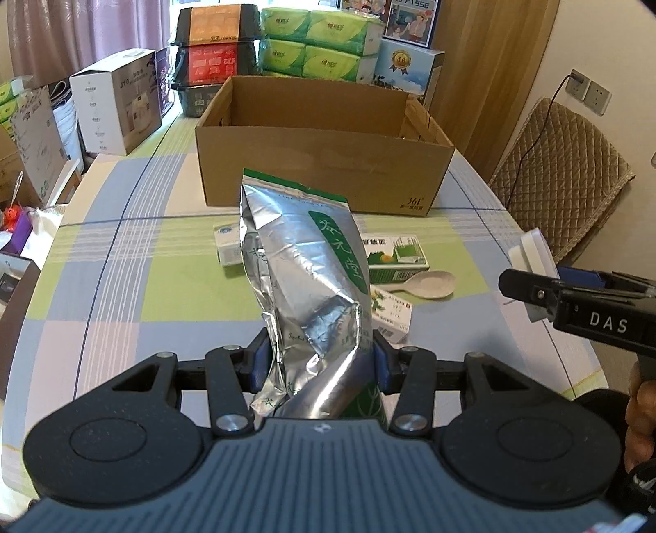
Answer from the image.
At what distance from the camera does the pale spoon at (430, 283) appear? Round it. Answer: About 36 centimetres.
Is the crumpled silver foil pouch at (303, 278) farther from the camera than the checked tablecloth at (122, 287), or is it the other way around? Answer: I think the checked tablecloth.
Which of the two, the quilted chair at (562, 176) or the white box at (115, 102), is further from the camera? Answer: The quilted chair lies farther out.
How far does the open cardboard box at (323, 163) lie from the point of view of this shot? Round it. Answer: 37 centimetres, roughly.
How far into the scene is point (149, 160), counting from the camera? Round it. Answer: 48 centimetres.
